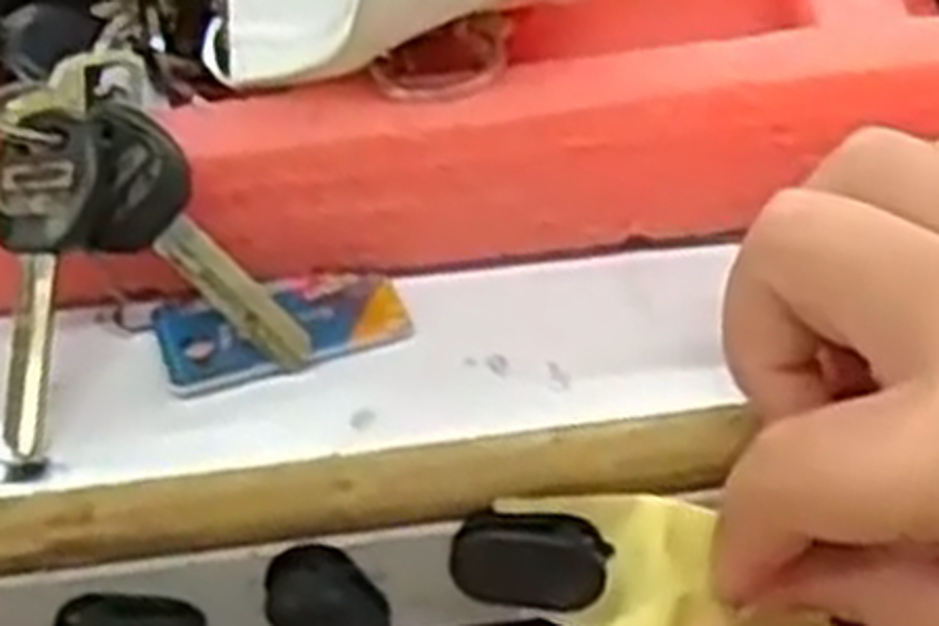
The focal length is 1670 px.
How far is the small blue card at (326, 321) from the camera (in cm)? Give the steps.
Endpoints: (159, 355), (408, 311)
Physical span ≈ 5.2 cm
Apparent span = √((408 − 159)² + (355 − 311)²) = 253 px
Depth = focal length × physical span ÷ apparent span = 1670 × 5.2 ÷ 253 = 34.3 cm
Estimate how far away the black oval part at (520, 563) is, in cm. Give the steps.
Endpoints: (449, 547), (607, 575)
Physical span ≈ 3.0 cm
Apparent span = √((607 − 449)² + (575 − 547)²) = 160 px
Depth = focal length × physical span ÷ apparent span = 1670 × 3.0 ÷ 160 = 31.3 cm
